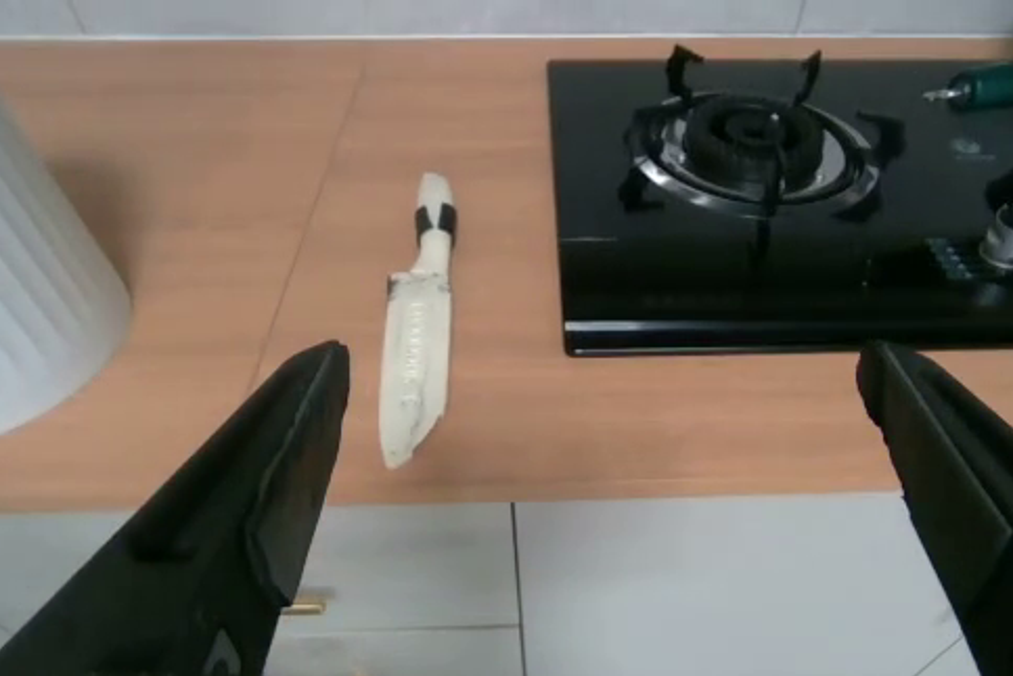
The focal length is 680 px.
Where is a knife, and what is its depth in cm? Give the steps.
Location: (415, 344)
Endpoints: (386, 318), (450, 322)
Span in the image = sqrt((450 - 386)^2 + (322 - 318)^2) = 64 px
Physical span: about 3.8 cm
Depth = focal length * physical span / span in the image = 680 * 3.8 / 64 = 40.4 cm
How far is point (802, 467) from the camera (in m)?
0.359
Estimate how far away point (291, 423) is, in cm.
10.1
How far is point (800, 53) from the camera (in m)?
0.659
